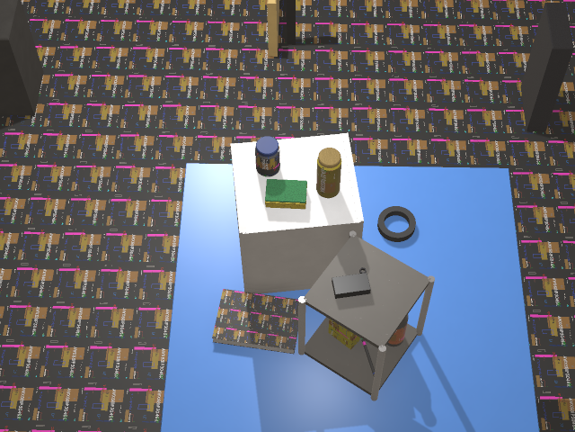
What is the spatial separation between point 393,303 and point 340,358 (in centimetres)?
31.8

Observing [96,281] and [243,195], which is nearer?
[243,195]

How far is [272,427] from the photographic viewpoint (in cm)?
268.0

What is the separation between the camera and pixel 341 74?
13.998 ft

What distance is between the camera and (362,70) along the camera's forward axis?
4277 mm

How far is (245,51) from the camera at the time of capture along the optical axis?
4339 mm

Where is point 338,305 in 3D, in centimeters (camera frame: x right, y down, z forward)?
(12.7, 22.4, 253.1)

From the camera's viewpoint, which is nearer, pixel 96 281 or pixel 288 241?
pixel 288 241

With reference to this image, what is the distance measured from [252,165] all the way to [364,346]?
0.584m

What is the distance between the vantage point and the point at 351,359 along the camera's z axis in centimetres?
277.0

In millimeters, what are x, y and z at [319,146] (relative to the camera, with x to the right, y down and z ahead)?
(88, -191, 2770)

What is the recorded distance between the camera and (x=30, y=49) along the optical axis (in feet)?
13.380

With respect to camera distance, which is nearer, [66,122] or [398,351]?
[398,351]

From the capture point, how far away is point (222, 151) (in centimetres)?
405.0

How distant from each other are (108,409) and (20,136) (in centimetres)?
126.4

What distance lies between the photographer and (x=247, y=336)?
2797 millimetres

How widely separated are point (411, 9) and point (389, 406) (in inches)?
89.63
